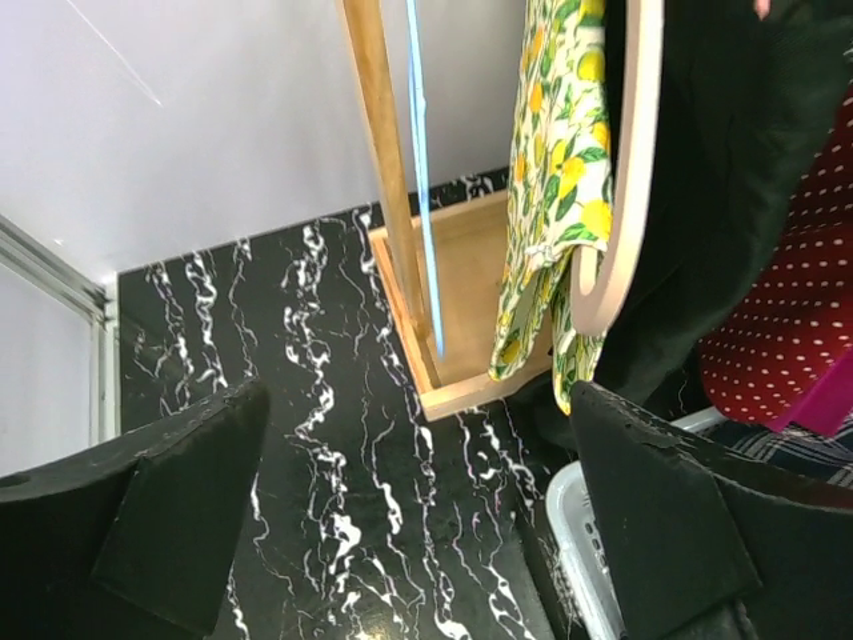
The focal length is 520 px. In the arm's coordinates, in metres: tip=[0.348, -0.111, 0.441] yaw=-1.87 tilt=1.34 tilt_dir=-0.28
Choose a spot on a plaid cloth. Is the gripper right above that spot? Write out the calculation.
Plaid cloth: pixel (801, 452)
Where the gripper would land: (454, 536)
Gap right in the image ≈ 0.277 m
Gap up in the image ≈ 0.047 m
Image right, in the arm's axes = (cos(yaw), sin(yaw)) = (cos(-1.87), sin(-1.87)) = (-0.295, -0.956)
Image up, in the arm's axes = (-sin(yaw), cos(yaw)) = (0.956, -0.295)
Move = gap right × image right + gap up × image up = 0.277 × (-0.295, -0.956) + 0.047 × (0.956, -0.295) = (-0.037, -0.279) m
Goal = tip + move = (0.348, -0.111) + (-0.037, -0.279) = (0.311, -0.390) m
Distance to move = √((-0.037)² + (-0.279)²) = 0.281 m
Lined up (within 0.02 m)? 0.281 ≥ 0.02, so no
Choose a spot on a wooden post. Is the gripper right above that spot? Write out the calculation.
Wooden post: pixel (368, 59)
Where the gripper would land: (454, 536)
Gap right in the image ≈ -0.032 m
Gap up in the image ≈ 0.189 m
Image right, in the arm's axes = (cos(yaw), sin(yaw)) = (cos(-1.87), sin(-1.87)) = (-0.295, -0.956)
Image up, in the arm's axes = (-sin(yaw), cos(yaw)) = (0.956, -0.295)
Move = gap right × image right + gap up × image up = -0.032 × (-0.295, -0.956) + 0.189 × (0.956, -0.295) = (0.190, -0.025) m
Goal = tip + move = (0.348, -0.111) + (0.190, -0.025) = (0.538, -0.136) m
Distance to move = √(0.190² + (-0.025)²) = 0.192 m
Lined up (within 0.02 m)? 0.192 ≥ 0.02, so no
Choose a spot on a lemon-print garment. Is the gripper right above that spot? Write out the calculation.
Lemon-print garment: pixel (561, 183)
Where the gripper would land: (454, 536)
Gap right in the image ≈ 0.062 m
Gap up in the image ≈ 0.125 m
Image right, in the arm's axes = (cos(yaw), sin(yaw)) = (cos(-1.87), sin(-1.87)) = (-0.295, -0.956)
Image up, in the arm's axes = (-sin(yaw), cos(yaw)) = (0.956, -0.295)
Move = gap right × image right + gap up × image up = 0.062 × (-0.295, -0.956) + 0.125 × (0.956, -0.295) = (0.101, -0.096) m
Goal = tip + move = (0.348, -0.111) + (0.101, -0.096) = (0.449, -0.207) m
Distance to move = √(0.101² + (-0.096)²) = 0.139 m
Lined up (within 0.02 m)? 0.139 ≥ 0.02, so no
